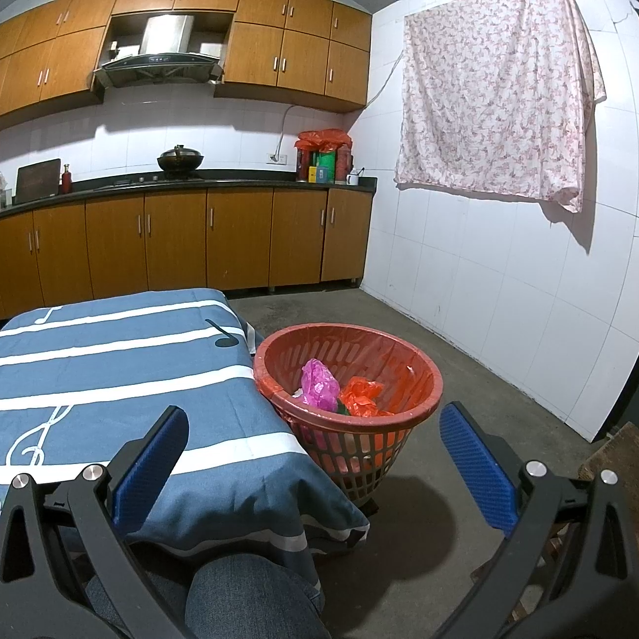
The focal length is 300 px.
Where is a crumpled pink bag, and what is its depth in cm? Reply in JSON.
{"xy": [318, 384], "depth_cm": 40.8}
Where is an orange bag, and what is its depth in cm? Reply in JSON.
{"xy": [363, 393], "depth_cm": 46.9}
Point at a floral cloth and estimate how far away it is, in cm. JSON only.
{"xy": [498, 99], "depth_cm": 96.7}
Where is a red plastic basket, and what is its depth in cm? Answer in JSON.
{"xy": [419, 408], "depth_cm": 34.7}
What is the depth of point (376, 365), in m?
0.557
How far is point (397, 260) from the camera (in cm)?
191.9
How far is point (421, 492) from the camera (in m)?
0.721
